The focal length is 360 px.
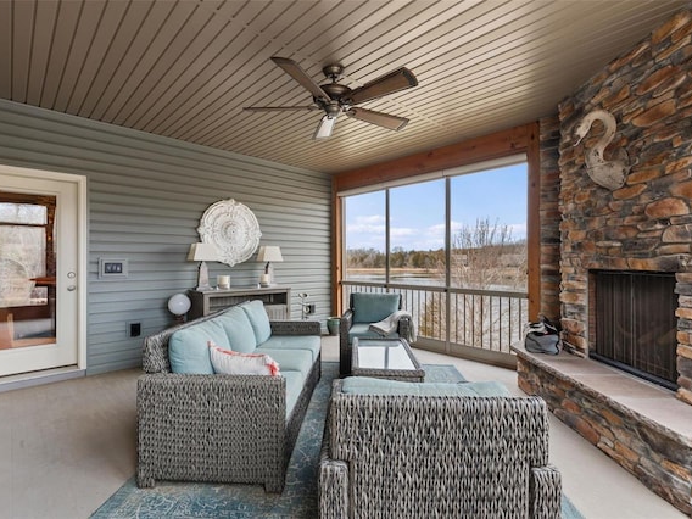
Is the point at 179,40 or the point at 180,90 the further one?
the point at 180,90

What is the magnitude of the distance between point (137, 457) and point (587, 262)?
12.0 ft

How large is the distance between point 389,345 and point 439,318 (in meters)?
1.87

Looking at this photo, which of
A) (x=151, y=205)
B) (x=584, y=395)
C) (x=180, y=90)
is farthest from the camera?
(x=151, y=205)

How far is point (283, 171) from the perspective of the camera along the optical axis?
18.4 feet

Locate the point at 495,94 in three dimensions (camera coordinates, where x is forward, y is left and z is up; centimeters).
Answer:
(323, -134, 149)

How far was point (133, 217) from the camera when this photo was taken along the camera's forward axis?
415 cm

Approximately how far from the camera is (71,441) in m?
2.45

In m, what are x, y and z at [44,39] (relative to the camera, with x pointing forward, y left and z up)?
(2.38, 2.05, 1.50)

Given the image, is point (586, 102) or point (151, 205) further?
point (151, 205)

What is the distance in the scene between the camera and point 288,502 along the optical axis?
1855 mm

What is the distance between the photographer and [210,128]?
4.07 m

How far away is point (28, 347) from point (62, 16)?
3171 mm

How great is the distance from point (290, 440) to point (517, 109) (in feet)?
11.8

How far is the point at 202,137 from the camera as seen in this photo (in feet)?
14.3

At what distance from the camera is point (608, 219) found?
282cm

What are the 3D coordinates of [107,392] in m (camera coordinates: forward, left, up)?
(3.36, 2.28, -1.27)

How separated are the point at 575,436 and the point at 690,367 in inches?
35.4

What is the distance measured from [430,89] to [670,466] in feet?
9.91

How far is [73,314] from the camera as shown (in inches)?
150

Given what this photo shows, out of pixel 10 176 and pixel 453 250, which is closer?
pixel 10 176

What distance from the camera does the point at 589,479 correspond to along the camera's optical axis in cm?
214

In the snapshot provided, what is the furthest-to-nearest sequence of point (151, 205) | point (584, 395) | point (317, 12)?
1. point (151, 205)
2. point (584, 395)
3. point (317, 12)
